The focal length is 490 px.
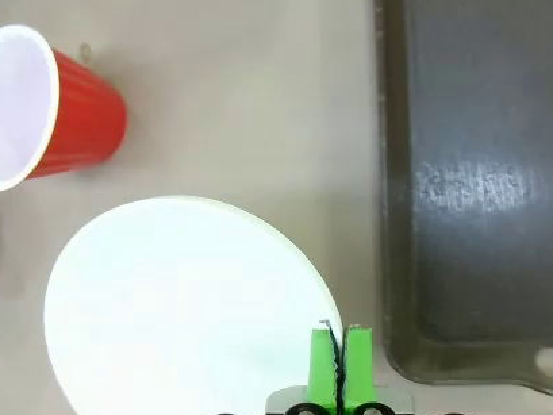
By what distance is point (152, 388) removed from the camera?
194 mm

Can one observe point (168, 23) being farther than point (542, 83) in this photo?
Yes

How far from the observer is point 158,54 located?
34.5 cm

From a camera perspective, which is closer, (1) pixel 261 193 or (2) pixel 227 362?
(2) pixel 227 362

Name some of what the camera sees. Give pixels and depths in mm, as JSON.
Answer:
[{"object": "white bowl", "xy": [180, 325], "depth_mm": 185}]

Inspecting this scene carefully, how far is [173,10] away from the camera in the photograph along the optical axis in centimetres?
34.0

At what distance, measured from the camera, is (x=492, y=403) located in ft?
0.982

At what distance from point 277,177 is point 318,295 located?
0.171 meters

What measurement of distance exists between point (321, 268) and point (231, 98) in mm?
131

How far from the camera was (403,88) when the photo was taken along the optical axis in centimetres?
30.1

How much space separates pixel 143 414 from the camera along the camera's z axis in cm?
19.6

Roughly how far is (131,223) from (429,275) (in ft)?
0.663

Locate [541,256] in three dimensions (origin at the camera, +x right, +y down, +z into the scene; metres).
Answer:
(0.171, 0.031, 0.285)

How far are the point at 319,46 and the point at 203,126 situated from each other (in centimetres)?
9.7

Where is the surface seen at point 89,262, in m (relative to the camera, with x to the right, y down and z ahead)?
(-0.073, 0.021, 0.182)

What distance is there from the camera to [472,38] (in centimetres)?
28.8

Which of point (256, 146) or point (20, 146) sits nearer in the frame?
point (20, 146)

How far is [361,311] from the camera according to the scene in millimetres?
319
